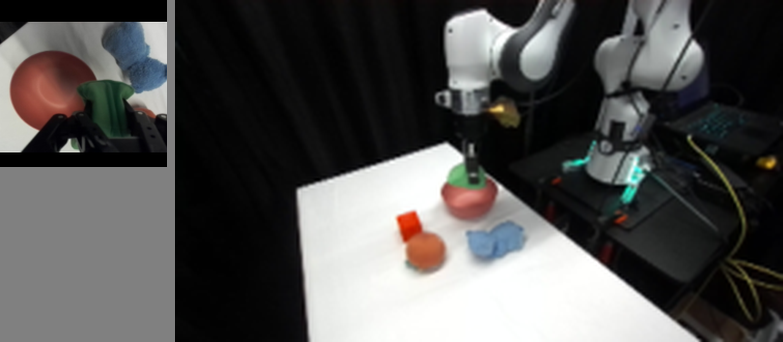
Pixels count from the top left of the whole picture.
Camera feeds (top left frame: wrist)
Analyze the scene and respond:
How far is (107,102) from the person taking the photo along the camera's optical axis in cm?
13.9

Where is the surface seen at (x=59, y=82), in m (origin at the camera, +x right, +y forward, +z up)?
(-0.056, 0.298, 0.002)

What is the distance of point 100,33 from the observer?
10.84 inches

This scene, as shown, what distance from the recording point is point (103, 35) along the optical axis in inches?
10.90

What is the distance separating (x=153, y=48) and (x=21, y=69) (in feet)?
0.952

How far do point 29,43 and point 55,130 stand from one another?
23.6cm

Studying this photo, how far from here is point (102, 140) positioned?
0.261ft

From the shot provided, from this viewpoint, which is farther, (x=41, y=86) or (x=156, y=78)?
(x=41, y=86)

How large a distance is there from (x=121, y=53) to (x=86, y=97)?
0.478 feet

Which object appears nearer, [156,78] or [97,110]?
[97,110]

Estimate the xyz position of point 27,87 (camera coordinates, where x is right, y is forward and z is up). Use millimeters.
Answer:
(-125, 280, -9)

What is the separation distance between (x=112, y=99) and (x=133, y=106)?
215mm

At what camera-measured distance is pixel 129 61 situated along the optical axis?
25.2 centimetres

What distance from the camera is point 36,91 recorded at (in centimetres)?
29.7

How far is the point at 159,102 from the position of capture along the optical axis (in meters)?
0.328

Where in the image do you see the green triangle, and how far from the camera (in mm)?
(105, 107), 135 mm

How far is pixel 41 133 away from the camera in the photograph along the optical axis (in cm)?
9.3

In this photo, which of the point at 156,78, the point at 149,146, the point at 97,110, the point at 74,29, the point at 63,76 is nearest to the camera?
the point at 149,146
